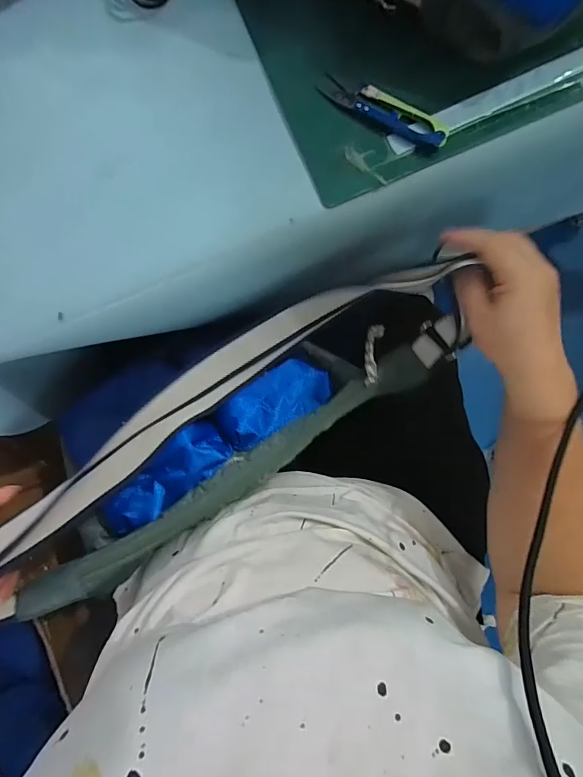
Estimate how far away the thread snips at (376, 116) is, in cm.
32.6
